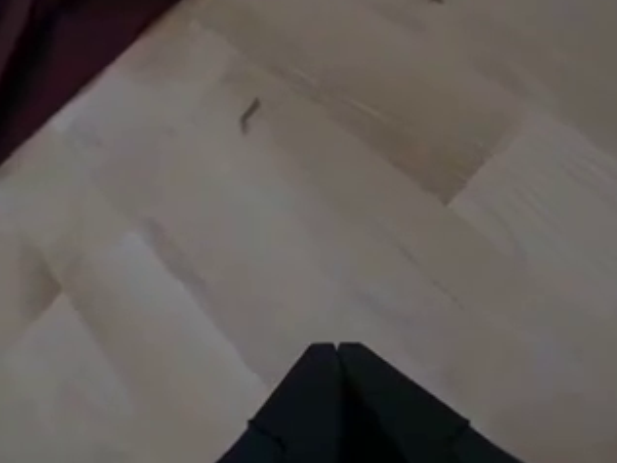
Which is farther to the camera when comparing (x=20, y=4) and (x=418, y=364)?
(x=20, y=4)

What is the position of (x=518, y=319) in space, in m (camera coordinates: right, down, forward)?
(0.062, 0.026, 0.190)

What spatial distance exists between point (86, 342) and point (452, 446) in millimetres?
219

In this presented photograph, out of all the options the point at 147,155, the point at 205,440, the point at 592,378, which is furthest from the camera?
the point at 147,155

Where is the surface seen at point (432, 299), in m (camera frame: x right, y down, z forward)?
(0.039, 0.022, 0.203)

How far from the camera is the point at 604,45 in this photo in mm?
207

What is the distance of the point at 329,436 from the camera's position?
0.229 feet

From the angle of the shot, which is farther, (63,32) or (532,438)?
(63,32)

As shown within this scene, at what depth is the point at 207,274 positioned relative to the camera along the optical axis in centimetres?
24.3

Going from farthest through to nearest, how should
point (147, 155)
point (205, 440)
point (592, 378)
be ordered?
point (147, 155), point (205, 440), point (592, 378)

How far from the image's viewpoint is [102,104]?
0.986 feet

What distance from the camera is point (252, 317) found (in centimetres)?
22.8

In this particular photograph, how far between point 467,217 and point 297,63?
98mm

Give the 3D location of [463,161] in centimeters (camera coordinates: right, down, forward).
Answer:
(5.1, -2.3, 21.4)

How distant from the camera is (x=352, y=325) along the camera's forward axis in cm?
21.2

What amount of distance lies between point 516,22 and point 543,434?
0.14 meters

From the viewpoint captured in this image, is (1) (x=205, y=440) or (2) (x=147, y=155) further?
(2) (x=147, y=155)

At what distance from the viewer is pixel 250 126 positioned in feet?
0.85

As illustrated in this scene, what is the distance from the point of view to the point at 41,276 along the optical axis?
281mm

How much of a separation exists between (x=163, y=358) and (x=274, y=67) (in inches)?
4.92

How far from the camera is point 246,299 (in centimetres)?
23.2

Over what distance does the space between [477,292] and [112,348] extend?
145 millimetres

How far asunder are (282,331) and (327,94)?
0.303 ft
